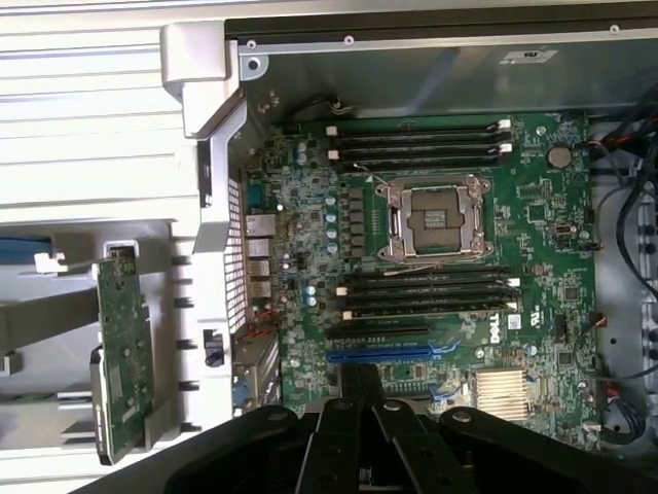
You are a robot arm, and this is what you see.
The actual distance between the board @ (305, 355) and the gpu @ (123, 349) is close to 14.8 centimeters.
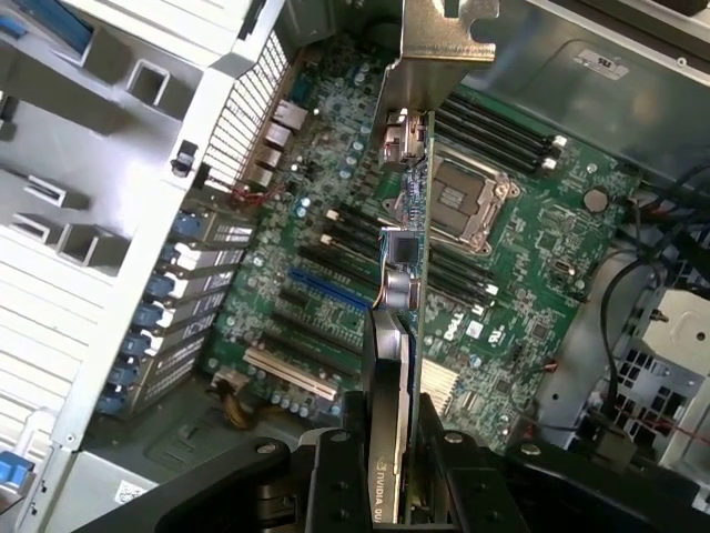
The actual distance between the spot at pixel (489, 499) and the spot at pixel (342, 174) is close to 31.7 centimeters.
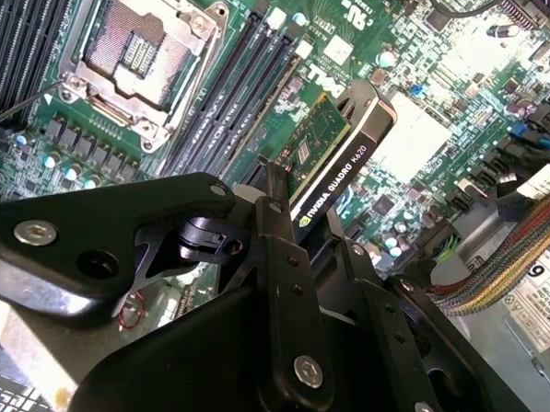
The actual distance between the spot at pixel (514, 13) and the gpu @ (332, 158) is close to 16.3 centimeters.
